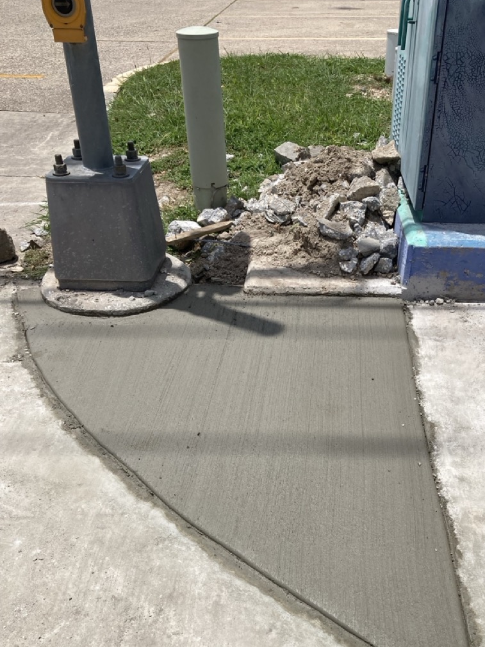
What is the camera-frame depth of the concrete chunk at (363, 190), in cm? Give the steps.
Edge pixels: (346, 195), (380, 185)
Physical span across the line of sight ~ 24.7 cm
Apparent span = sqrt((380 - 346)**2 + (195 - 185)**2) = 35 px
Focal length ~ 680 px
Distance = focal length * physical span / apparent span = 680 * 24.7 / 35 = 479.9 cm
